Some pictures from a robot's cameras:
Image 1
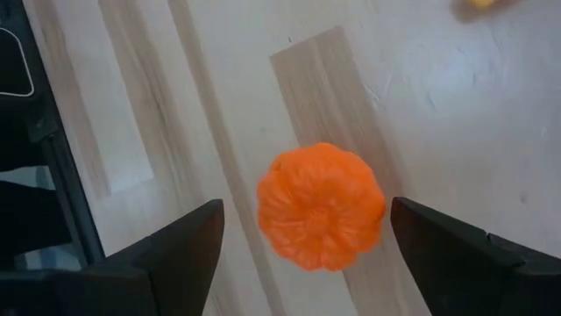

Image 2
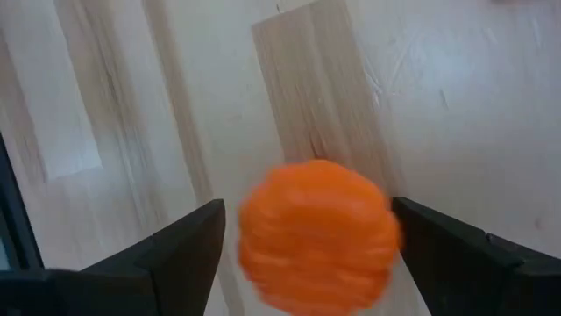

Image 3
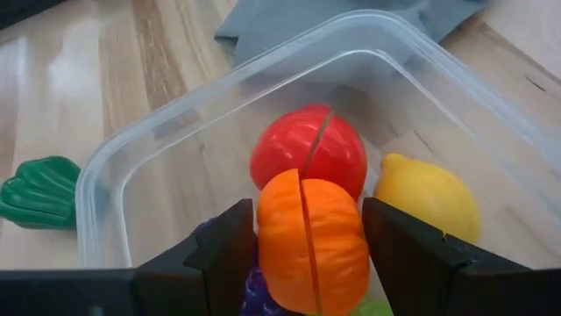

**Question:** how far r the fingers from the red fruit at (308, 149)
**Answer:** roughly 1.2 in

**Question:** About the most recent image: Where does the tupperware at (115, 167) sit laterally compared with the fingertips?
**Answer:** left 3.5 in

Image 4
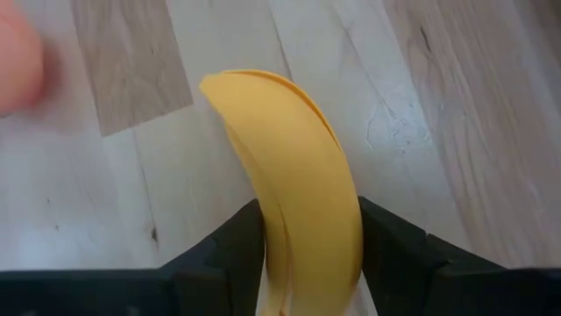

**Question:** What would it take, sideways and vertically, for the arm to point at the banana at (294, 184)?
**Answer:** left 0.3 in, up 0.7 in

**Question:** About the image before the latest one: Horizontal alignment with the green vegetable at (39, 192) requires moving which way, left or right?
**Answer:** left

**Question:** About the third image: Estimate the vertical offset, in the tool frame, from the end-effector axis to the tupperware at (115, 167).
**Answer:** up 0.2 in

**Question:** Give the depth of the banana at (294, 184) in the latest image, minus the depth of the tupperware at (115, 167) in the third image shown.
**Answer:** -1.9 in

